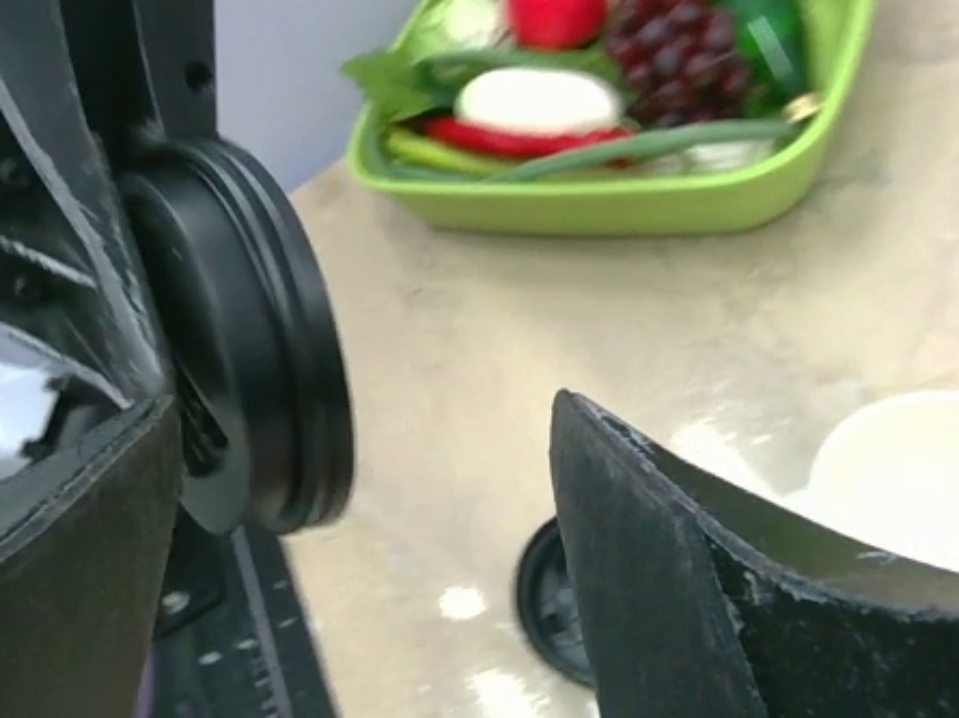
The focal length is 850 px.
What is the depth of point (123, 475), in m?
0.113
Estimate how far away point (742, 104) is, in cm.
54.8
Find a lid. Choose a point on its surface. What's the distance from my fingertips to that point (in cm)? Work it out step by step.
Where the fingertips would meet: at (362, 411), depth ~ 14.9 cm
Lid: at (548, 609), depth ~ 45.1 cm
Forward = object depth - fingertip depth = 45.1 - 14.9 = 30.2 cm
Right of the fingertips ~ 9.6 cm
Down from the fingertips ~ 14.2 cm
Total distance = sqrt(forward**2 + right**2 + down**2) = sqrt(30.2**2 + 9.6**2 + 14.2**2) = 34.7 cm
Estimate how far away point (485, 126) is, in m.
0.622
